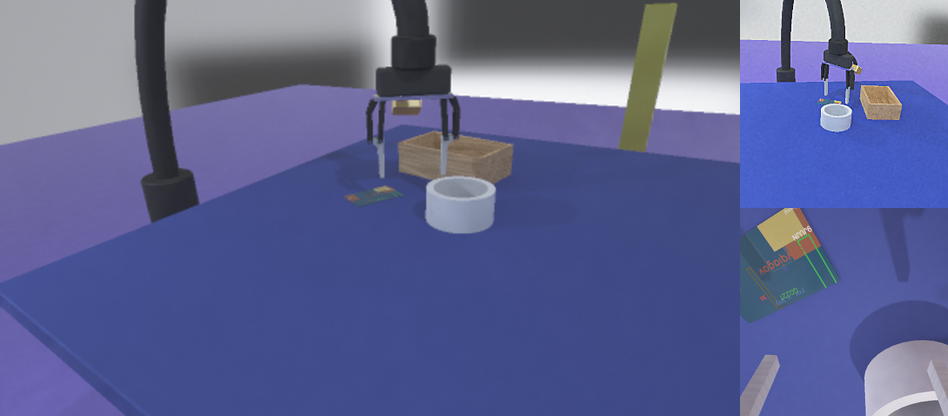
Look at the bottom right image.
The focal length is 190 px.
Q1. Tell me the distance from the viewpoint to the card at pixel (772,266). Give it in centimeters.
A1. I'd estimate 12.9cm.

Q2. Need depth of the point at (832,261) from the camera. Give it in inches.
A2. 5.0in.

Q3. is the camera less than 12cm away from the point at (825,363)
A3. no

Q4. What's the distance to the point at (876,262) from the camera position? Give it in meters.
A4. Approximately 0.125m.

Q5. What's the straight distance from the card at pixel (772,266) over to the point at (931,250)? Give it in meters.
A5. ~0.105m

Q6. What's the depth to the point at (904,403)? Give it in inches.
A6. Estimated at 4.9in.

